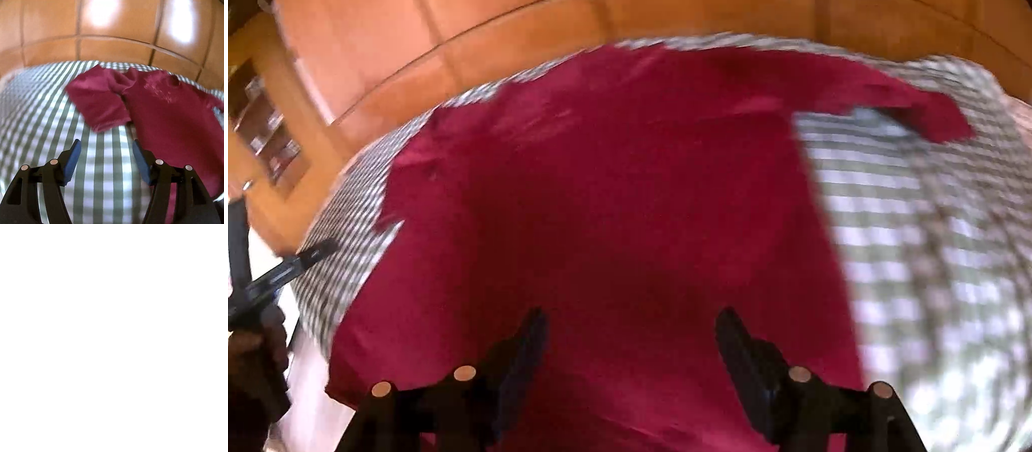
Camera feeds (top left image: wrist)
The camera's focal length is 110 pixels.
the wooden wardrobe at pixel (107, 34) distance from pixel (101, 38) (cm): 3.8
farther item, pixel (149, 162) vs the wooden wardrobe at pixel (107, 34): wooden wardrobe at pixel (107, 34)
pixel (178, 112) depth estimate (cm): 22.9
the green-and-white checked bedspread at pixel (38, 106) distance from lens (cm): 20.2
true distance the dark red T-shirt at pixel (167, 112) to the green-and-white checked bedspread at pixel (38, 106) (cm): 29.9
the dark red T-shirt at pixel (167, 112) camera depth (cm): 22.3
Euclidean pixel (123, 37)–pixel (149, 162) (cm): 57.7
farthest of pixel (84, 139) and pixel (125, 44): pixel (125, 44)
